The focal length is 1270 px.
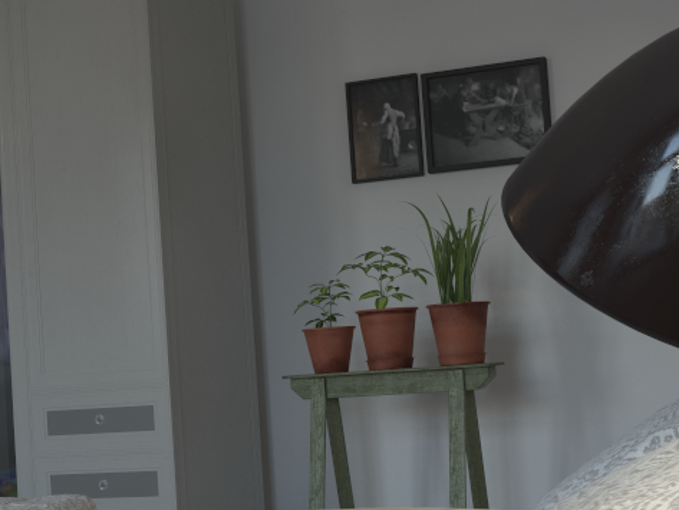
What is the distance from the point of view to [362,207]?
4.29 m

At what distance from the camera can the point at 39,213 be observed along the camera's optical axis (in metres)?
3.87

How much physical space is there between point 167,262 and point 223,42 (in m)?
0.90

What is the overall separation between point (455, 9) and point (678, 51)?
390 centimetres

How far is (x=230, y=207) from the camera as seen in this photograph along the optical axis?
165 inches

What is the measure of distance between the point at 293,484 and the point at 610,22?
1.85m

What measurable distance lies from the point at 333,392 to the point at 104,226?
84 cm

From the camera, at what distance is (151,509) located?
3680 mm

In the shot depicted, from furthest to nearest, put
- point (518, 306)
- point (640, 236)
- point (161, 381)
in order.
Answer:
point (518, 306), point (161, 381), point (640, 236)

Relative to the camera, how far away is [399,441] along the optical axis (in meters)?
4.20

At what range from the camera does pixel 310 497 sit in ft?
12.1

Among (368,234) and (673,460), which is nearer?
(673,460)

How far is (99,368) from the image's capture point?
377 centimetres

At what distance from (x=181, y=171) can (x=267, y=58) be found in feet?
2.42

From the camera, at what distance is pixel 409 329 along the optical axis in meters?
3.71

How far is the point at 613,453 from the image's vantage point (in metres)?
1.40

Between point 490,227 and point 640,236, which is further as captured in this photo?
point 490,227

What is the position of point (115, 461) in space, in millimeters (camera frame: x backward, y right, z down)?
(-3728, -656, 607)

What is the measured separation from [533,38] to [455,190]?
1.80ft

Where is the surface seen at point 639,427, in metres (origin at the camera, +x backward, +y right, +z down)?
(-1.44, 0.34, 0.20)

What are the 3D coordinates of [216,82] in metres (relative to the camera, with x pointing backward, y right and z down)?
(-4.18, -0.40, -0.56)

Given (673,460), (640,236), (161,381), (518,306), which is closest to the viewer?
(640,236)

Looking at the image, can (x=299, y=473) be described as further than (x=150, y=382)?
Yes
